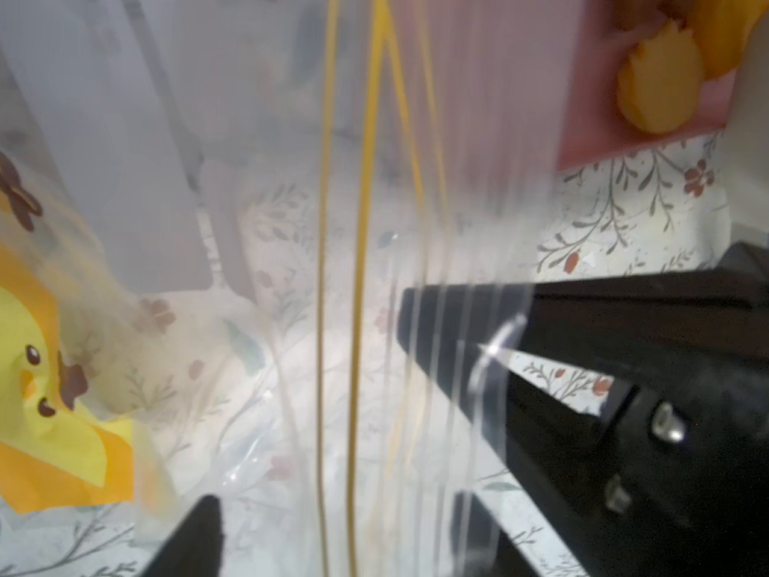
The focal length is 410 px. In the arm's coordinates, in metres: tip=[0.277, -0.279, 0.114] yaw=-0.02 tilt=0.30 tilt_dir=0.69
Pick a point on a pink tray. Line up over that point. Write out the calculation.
Pink tray: pixel (597, 132)
Spot straight below the gripper: (286, 344)
Offset right in the picture ≈ 0.146 m
Offset up in the picture ≈ 0.087 m
Picture right, in the arm's axes = (cos(yaw), sin(yaw)) = (cos(-0.02), sin(-0.02)) = (1.000, -0.020)
Picture up, in the arm's axes = (-sin(yaw), cos(yaw)) = (0.020, 1.000)
Move = offset right × picture right + offset up × picture up = 0.146 × (1.000, -0.020) + 0.087 × (0.020, 1.000) = (0.148, 0.084) m
New position = tip + move = (0.277, -0.279) + (0.148, 0.084) = (0.425, -0.195) m
Length of the move = √(0.148² + 0.084²) = 0.170 m
Lined up before moving (within 0.02 m)? 0.170 ≥ 0.02, so no
